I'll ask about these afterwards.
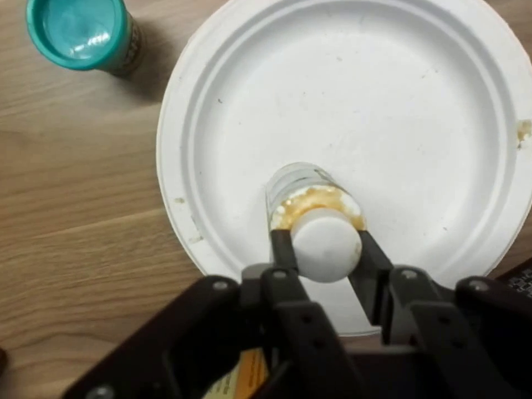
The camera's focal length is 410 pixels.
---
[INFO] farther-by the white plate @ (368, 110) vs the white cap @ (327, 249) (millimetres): 97
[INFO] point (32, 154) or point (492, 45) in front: point (492, 45)
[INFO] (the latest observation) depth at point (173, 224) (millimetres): 247
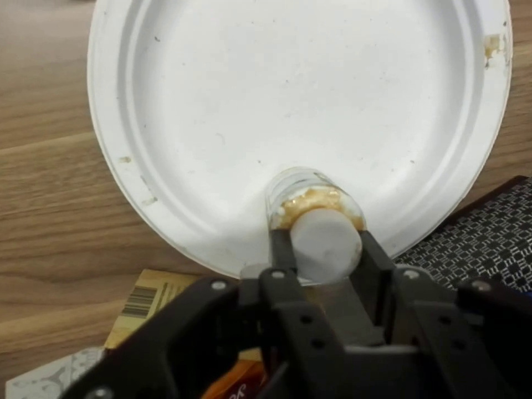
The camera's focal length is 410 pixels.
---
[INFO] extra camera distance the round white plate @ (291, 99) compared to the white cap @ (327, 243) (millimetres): 76
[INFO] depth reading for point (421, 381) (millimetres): 88
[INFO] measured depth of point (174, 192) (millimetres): 225
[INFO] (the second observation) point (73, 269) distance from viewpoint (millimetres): 247
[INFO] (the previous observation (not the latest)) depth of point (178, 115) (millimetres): 237
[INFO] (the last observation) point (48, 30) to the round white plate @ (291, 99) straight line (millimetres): 137
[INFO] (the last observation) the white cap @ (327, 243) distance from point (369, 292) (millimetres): 23
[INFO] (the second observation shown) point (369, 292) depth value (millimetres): 147
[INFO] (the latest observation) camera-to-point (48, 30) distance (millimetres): 215
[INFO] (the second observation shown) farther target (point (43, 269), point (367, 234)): point (43, 269)
